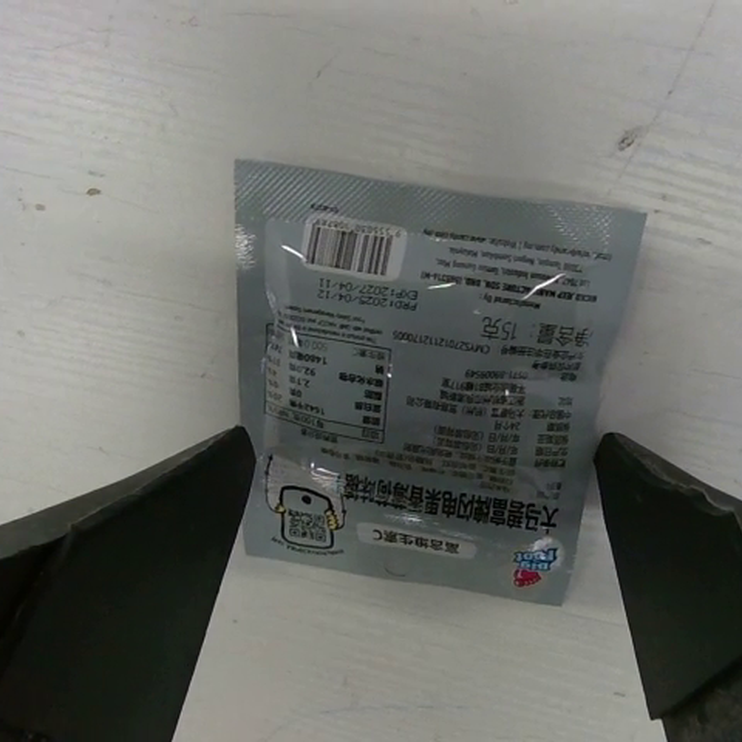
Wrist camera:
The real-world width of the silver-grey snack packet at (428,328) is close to 9 cm.
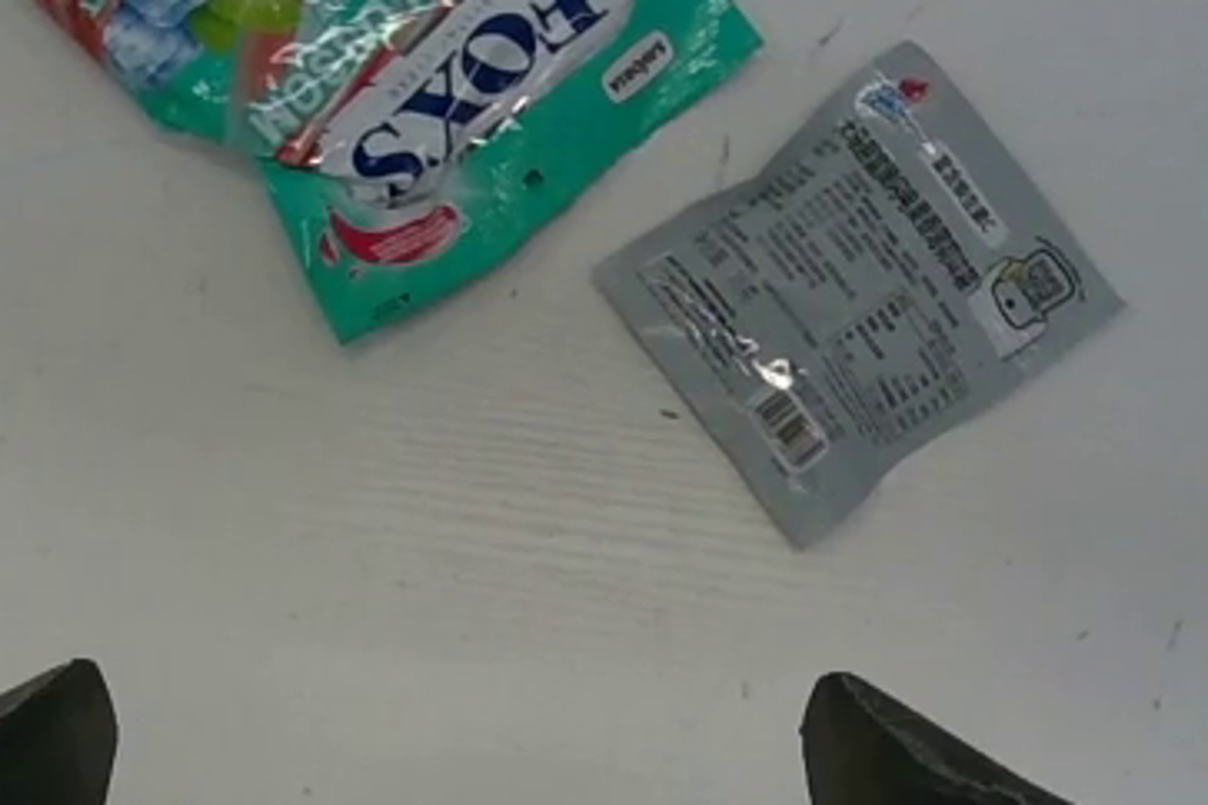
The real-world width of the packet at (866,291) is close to 11 cm.
